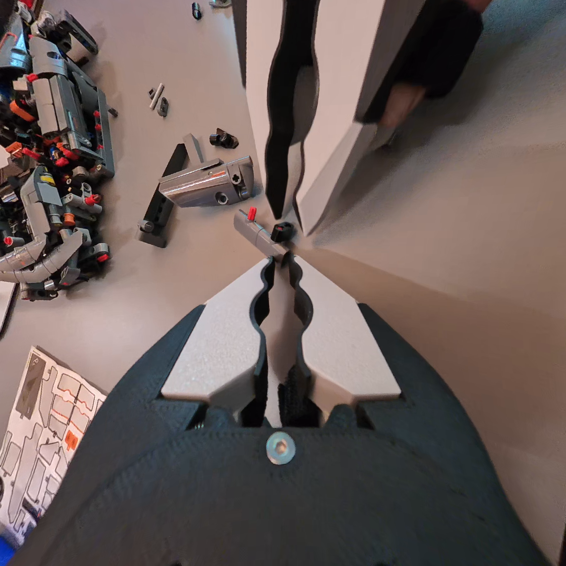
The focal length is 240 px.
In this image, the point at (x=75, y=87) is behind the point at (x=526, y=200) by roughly 4.3 inches.
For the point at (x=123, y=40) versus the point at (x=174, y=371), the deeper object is the point at (x=123, y=40).
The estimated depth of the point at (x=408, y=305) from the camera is 5.1 inches.
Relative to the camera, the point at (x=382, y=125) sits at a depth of 4.3 inches.
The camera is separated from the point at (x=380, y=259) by 5.4 inches.
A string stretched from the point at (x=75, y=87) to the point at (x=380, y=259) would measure 12.5 inches.
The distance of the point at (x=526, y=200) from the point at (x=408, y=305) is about 3.0 inches.
